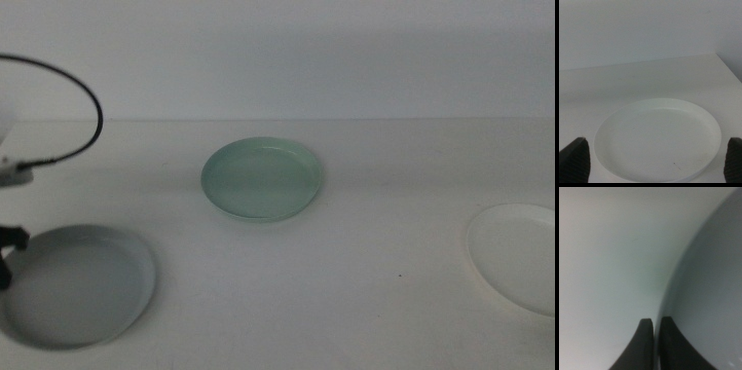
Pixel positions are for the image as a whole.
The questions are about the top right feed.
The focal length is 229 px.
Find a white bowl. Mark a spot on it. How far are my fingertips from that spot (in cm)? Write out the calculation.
Where the fingertips would meet: pixel (656, 154), depth ~ 11.9 cm
White bowl: pixel (657, 138), depth ~ 35.6 cm
Ahead = object depth - fingertip depth = 35.6 - 11.9 = 23.7 cm
Right of the fingertips ~ 1.6 cm
Down from the fingertips ~ 3.9 cm
Distance = sqrt(ahead**2 + right**2 + down**2) = sqrt(23.7**2 + 1.6**2 + 3.9**2) = 24.1 cm
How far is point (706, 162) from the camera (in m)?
0.291
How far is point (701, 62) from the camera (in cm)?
60.1
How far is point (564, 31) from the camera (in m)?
0.601
